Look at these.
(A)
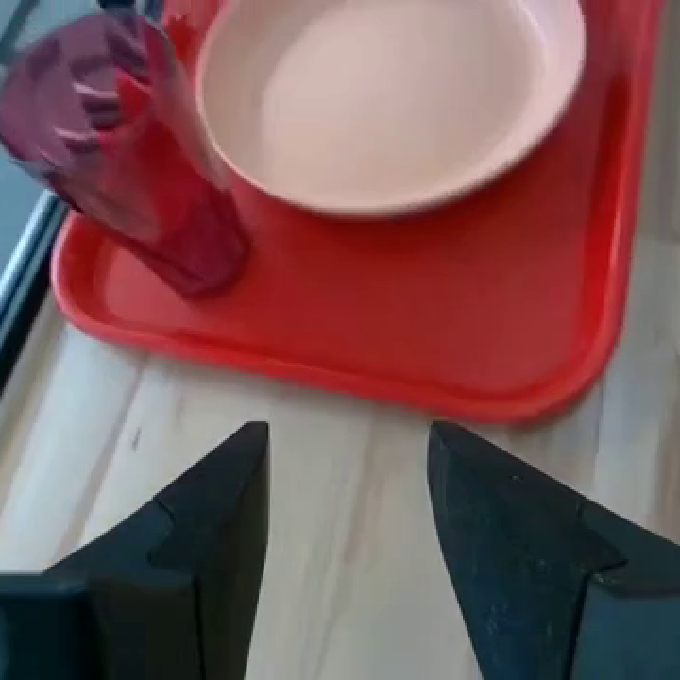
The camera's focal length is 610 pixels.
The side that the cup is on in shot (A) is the left.
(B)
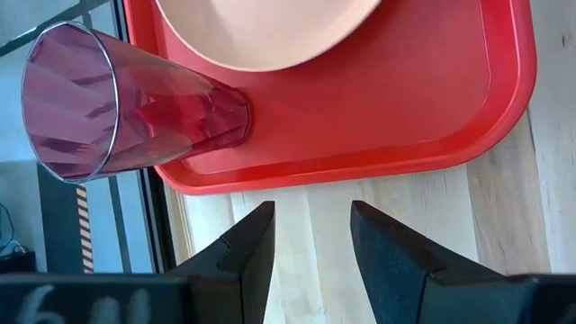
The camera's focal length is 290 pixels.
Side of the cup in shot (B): left.
